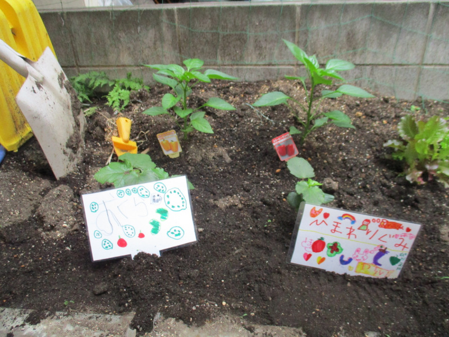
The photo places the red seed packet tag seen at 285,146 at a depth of 0.90 metres.
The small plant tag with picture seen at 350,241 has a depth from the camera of 0.66 metres.
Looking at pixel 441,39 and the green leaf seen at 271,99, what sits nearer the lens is the green leaf seen at 271,99.
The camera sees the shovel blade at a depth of 0.85 metres.
